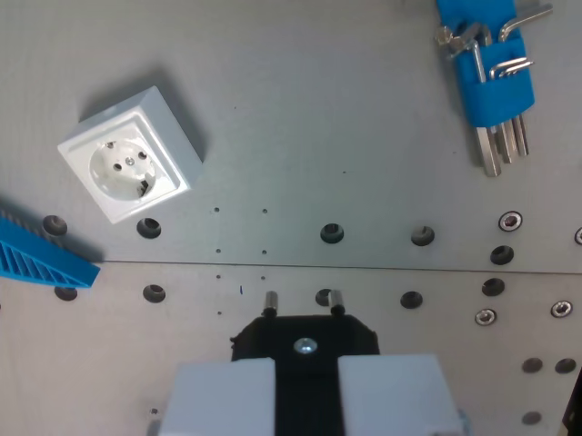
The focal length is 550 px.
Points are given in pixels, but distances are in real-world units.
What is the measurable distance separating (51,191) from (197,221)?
107 millimetres

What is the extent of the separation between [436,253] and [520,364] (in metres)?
0.142

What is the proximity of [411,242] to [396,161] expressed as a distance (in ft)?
0.226

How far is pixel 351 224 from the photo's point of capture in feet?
1.380

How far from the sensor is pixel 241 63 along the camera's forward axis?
1.201ft

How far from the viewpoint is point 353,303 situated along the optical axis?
0.454 m

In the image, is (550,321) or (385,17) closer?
(385,17)

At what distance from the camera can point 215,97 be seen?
376 mm

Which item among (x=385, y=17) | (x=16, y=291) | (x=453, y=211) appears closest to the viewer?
(x=385, y=17)

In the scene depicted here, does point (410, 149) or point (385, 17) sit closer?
point (385, 17)

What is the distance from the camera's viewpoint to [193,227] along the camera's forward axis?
421mm

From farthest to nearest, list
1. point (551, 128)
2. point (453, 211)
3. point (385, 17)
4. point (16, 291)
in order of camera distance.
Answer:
point (16, 291)
point (453, 211)
point (551, 128)
point (385, 17)

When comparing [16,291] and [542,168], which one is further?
[16,291]

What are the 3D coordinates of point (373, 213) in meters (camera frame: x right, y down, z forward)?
(0.062, -0.006, 0.416)

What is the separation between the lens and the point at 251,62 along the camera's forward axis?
366mm

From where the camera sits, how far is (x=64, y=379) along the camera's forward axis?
19.38 inches

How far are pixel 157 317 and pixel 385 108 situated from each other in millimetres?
248

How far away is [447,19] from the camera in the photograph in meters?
0.348

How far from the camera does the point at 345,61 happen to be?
36.6 centimetres

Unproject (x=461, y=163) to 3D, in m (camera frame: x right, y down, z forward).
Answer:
(0.122, -0.041, 0.399)

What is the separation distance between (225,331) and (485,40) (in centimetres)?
29.5

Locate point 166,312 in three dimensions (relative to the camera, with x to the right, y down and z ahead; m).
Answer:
(-0.102, 0.075, 0.457)

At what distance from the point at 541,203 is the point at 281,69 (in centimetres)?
21.6
